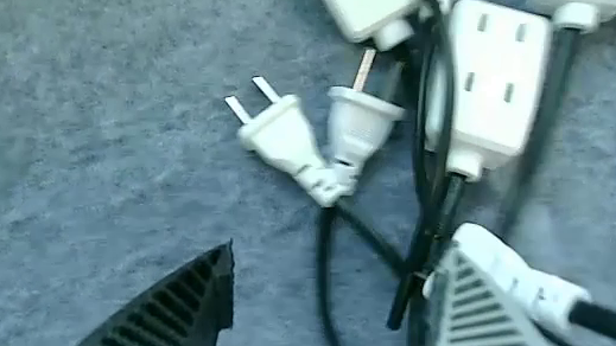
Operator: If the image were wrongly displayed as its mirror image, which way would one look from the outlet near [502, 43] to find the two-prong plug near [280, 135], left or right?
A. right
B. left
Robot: A.
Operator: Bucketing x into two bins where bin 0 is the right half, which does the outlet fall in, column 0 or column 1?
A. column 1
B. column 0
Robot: B.
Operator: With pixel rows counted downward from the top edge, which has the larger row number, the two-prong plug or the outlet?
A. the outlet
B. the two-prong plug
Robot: B.
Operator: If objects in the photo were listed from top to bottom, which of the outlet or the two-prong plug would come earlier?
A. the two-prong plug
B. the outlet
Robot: B.
